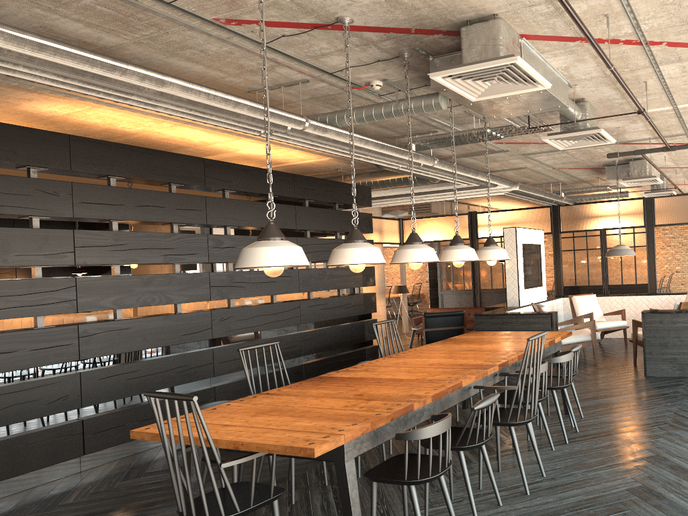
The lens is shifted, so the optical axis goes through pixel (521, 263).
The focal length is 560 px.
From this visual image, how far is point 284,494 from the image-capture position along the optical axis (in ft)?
12.7

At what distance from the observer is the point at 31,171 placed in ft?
14.4

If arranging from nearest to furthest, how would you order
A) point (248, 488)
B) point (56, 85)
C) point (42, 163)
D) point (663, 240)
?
point (248, 488)
point (56, 85)
point (42, 163)
point (663, 240)

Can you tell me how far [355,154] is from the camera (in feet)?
18.9

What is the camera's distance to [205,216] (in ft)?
18.5

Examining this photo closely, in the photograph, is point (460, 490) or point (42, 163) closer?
point (460, 490)

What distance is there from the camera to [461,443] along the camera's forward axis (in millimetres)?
3300

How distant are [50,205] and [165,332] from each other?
1.42 metres

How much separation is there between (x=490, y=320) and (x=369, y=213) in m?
2.35

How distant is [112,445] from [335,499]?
2.43 metres

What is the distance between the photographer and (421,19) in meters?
3.57

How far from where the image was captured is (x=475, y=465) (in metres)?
4.25

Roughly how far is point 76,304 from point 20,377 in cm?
64

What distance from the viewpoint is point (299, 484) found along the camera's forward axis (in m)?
4.04

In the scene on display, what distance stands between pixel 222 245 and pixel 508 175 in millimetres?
5267

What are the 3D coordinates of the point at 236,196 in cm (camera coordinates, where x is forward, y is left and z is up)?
(810, 412, 97)

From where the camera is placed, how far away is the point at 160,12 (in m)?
3.28

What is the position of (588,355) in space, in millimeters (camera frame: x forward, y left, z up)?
(8879, -1068, -1463)

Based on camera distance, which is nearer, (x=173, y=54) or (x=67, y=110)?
(x=173, y=54)

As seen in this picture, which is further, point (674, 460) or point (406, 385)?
point (674, 460)

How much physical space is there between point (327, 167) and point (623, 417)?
5732mm

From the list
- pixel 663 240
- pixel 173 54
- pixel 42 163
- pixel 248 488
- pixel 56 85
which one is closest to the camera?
pixel 248 488

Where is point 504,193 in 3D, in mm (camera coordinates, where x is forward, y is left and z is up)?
(9568, 284, 1206)
